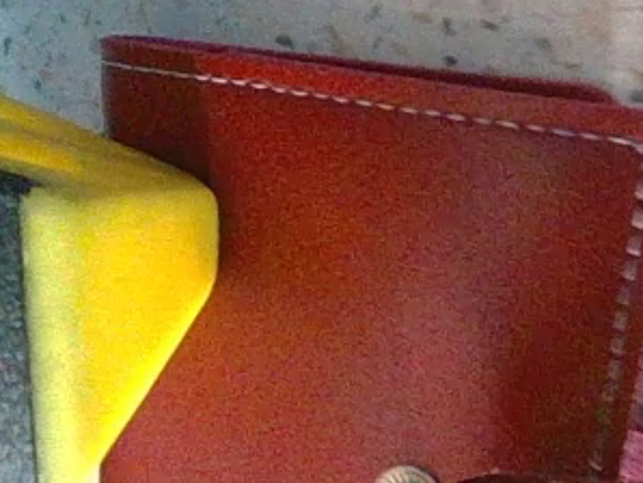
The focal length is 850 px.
In this image, is the spot at (462,57) over 200 mm away from the camera? Reply YES or NO. NO.
In this image, is the spot at (419,115) over 200 mm away from the camera? Reply YES or NO. NO.
In this image, is the spot at (20,363) over 70 mm away from the camera? Reply YES or NO. YES.
